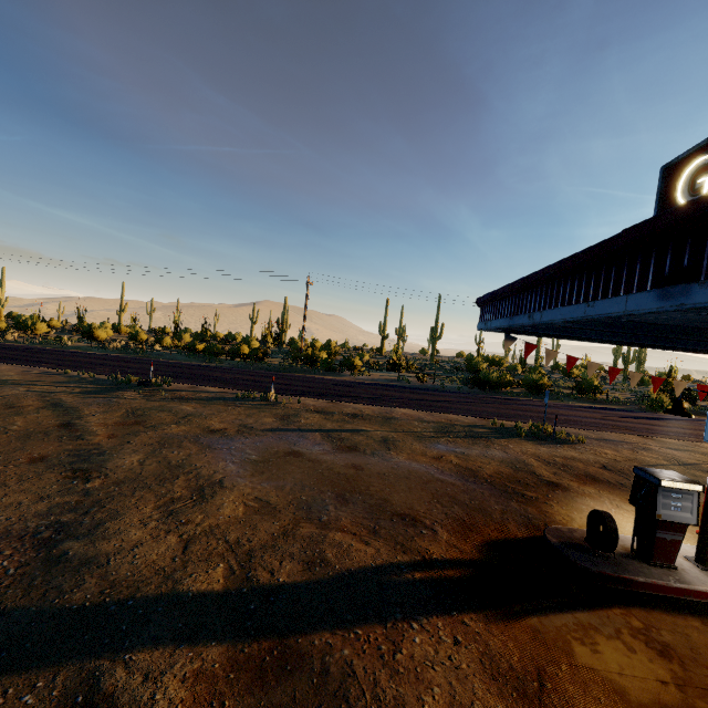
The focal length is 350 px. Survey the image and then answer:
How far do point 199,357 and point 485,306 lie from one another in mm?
27761

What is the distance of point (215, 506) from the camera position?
22.4 feet

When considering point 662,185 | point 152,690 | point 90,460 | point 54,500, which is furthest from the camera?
point 90,460

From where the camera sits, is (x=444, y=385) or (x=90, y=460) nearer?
(x=90, y=460)

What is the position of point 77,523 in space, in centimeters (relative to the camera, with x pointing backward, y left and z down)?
(-588, 458, 282)

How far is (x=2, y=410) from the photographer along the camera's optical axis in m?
11.6

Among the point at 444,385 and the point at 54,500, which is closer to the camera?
the point at 54,500

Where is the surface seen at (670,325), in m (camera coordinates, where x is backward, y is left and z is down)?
(-5.99, -5.36, -0.48)

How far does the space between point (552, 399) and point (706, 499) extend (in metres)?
22.0

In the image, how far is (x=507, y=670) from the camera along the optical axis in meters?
3.99

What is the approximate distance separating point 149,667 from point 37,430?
9593 millimetres

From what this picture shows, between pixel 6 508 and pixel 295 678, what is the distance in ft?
19.7

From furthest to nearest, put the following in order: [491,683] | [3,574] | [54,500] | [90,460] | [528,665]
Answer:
[90,460], [54,500], [3,574], [528,665], [491,683]

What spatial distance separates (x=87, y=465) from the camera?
8141mm

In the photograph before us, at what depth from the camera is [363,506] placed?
24.6ft

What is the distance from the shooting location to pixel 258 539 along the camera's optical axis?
5.93 m

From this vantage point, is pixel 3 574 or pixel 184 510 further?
pixel 184 510

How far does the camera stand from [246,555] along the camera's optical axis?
17.9 ft

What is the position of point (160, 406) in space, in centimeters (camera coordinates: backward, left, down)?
(-1383, 754, 205)

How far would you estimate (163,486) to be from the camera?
7.47 meters

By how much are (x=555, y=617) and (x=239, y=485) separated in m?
6.12

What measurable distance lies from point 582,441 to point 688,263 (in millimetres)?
13666

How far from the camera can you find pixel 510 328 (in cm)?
662
